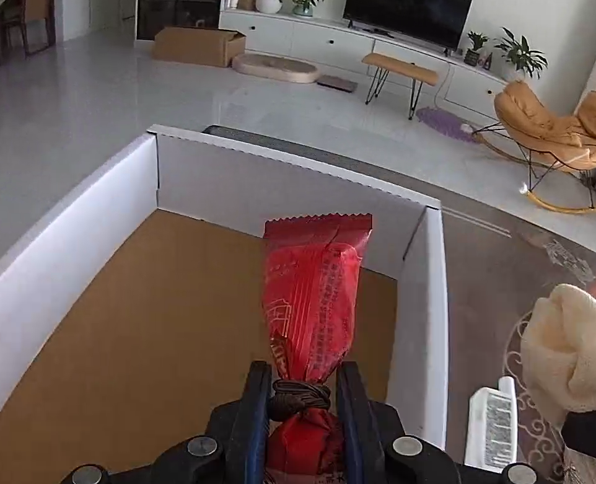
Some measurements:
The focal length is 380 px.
Q: Distance between the surface at (214, 112) and the surface at (311, 194) please
In cm, please.
A: 177.4 cm.
Q: Give me the range from the camera to the surface at (311, 194). In cm, please.
A: 38.6 cm.
Q: Which is the far one, the surface at (7, 360) or the surface at (214, 112)?
A: The surface at (214, 112).
Q: From this vantage point, how far off is the surface at (442, 475)? In cm, please.
A: 6.3 cm.
Q: Which of the surface at (561, 94) and the surface at (525, 183) is at the front, depth-wise?
A: The surface at (525, 183).
Q: The surface at (387, 350) is how far from the camera? In cm, please.
A: 33.7 cm.
Q: What is the Euclidean distance between the surface at (561, 94) and the surface at (442, 475)? In cm, please.
A: 321.3 cm.
